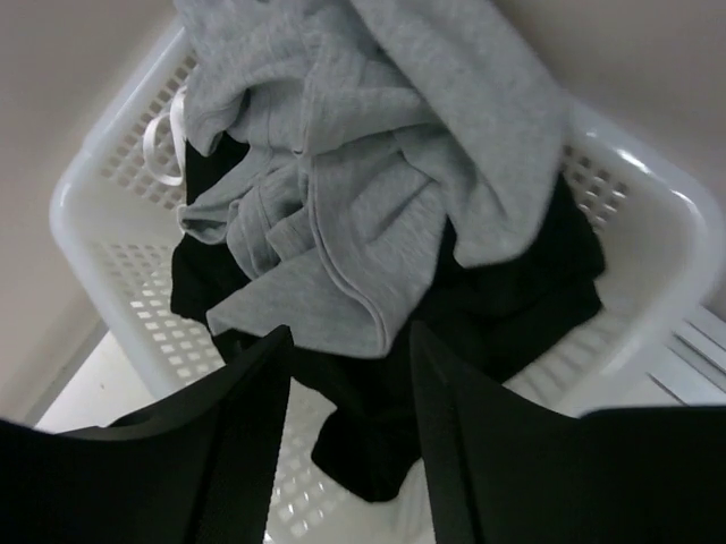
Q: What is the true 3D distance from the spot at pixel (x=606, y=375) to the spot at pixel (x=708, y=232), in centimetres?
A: Just about 7.1 cm.
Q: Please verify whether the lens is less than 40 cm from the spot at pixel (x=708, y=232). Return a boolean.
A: true
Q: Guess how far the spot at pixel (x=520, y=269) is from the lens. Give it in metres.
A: About 0.228 m.
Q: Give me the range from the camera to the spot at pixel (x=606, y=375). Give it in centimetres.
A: Roughly 18.5 cm.
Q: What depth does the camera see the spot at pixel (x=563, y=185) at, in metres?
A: Its depth is about 0.217 m.
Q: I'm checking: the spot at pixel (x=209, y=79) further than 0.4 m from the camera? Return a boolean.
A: false
